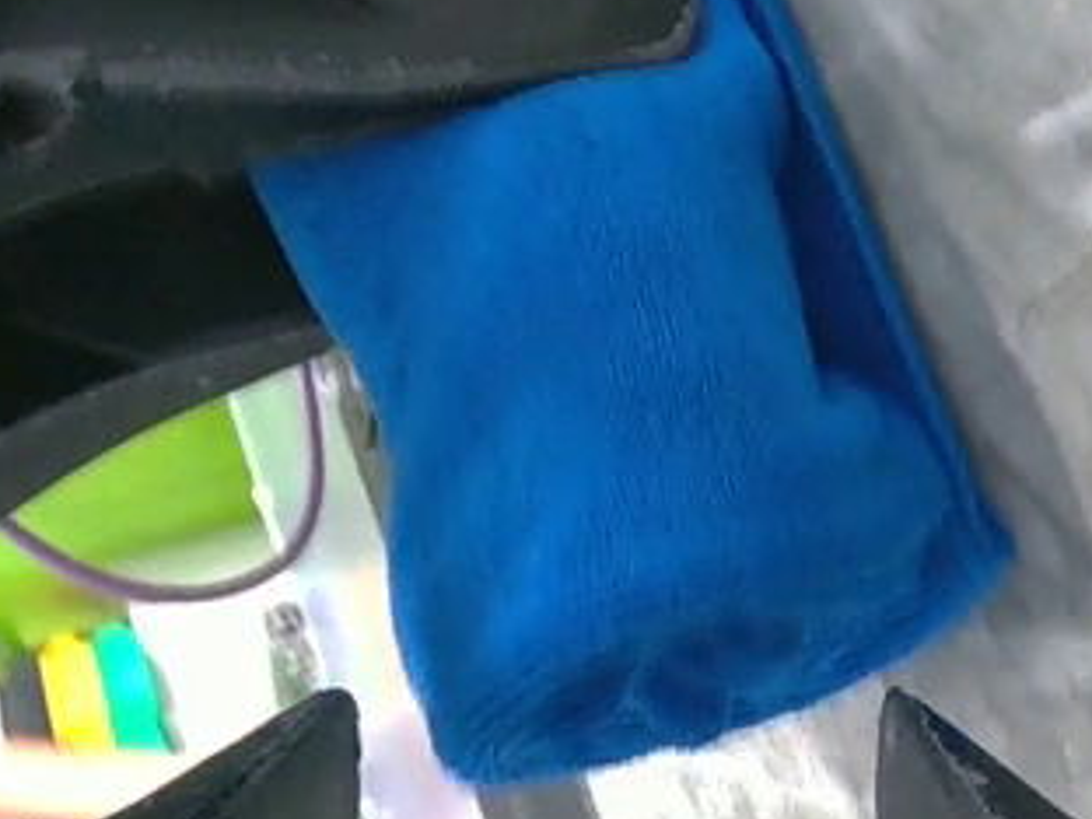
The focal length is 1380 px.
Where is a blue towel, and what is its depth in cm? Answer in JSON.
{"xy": [684, 509], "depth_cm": 13.1}
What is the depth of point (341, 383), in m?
0.531
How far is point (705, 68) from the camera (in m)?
0.159
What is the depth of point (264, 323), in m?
0.178
